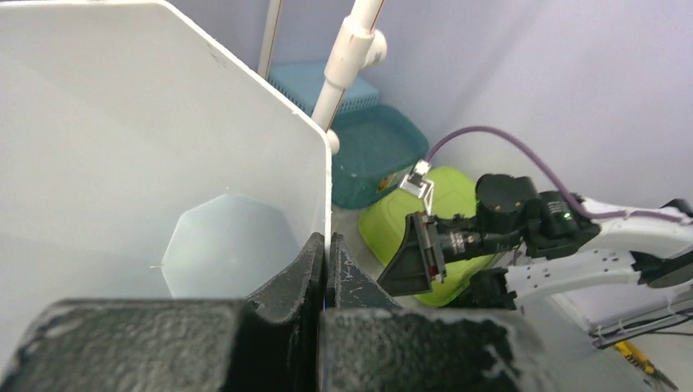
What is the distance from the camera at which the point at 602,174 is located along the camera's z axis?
0.716 meters

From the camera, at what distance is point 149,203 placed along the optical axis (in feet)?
0.789

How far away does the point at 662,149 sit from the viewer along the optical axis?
2.085 ft

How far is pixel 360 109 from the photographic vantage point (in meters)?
0.971

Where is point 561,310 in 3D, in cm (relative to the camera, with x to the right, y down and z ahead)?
(52.3, 27.3, 84.8)

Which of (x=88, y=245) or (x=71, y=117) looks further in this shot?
(x=88, y=245)

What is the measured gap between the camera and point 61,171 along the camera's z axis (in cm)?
19.5

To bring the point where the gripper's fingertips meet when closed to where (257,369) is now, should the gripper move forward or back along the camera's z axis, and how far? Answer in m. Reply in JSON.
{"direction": "back", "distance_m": 0.108}

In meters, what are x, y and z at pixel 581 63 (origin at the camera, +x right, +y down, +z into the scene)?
(0.456, -0.261, 0.673)

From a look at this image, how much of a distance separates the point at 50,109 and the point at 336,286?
0.187 m

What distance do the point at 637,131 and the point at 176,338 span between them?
845 millimetres

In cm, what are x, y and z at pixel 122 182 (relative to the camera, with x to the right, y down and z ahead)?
(-14.2, -1.0, 22.3)

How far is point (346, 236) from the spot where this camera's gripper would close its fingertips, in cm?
62.8

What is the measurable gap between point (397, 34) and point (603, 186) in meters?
0.607

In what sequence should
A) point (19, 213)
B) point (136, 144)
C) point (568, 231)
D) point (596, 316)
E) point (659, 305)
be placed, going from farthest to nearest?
point (596, 316) → point (659, 305) → point (568, 231) → point (136, 144) → point (19, 213)

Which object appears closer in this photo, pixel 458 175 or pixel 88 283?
pixel 88 283

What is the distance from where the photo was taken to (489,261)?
2.364 ft

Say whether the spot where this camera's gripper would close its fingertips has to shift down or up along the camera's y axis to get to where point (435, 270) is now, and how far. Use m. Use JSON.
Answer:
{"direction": "down", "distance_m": 0.076}

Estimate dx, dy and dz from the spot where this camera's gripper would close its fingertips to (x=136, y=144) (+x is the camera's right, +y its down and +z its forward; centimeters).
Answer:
(-12.4, -5.1, 6.9)

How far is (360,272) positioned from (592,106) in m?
0.786

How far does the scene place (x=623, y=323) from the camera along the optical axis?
0.769m

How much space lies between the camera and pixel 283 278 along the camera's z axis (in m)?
0.093

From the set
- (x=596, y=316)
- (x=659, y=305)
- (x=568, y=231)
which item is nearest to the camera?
(x=568, y=231)

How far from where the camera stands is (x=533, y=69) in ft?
2.413

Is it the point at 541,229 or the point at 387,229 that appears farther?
the point at 387,229

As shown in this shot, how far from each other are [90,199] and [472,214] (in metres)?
0.763

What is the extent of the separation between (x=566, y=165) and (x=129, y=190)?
0.818 meters
